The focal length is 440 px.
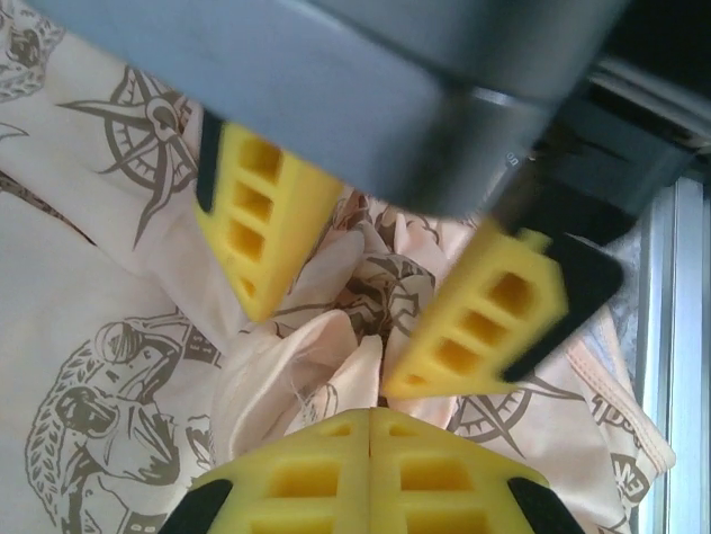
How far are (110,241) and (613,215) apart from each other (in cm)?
18.6

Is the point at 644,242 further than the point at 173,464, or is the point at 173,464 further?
the point at 644,242

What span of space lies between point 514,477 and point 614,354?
8.77 inches

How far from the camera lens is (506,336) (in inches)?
3.86

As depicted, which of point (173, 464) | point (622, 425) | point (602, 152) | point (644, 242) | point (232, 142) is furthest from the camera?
point (644, 242)

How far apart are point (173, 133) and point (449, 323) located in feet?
0.55

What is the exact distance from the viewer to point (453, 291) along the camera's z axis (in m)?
0.10

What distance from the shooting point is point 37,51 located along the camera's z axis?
223 mm

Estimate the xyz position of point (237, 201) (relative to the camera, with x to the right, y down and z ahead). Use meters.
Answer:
(-0.029, -0.016, 0.109)

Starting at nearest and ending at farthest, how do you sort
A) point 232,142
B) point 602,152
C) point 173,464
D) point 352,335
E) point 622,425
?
point 602,152 → point 232,142 → point 352,335 → point 173,464 → point 622,425

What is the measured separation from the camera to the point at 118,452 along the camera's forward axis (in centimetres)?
18.6

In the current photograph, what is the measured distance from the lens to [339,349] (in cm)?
13.6

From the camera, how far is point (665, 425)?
0.798 ft

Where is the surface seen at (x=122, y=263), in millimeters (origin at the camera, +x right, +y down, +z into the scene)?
(-99, -2, 188)

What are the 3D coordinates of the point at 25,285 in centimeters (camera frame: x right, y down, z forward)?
(-14.8, 0.8, 19.7)

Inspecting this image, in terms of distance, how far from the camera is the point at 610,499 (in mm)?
172

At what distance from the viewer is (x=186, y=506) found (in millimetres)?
58

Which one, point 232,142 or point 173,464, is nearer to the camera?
point 232,142

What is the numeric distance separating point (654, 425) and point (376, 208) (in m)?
0.18

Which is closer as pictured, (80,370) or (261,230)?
(261,230)

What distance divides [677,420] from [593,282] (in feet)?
0.75

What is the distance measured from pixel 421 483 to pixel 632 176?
65 mm

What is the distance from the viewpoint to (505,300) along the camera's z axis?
0.312 feet
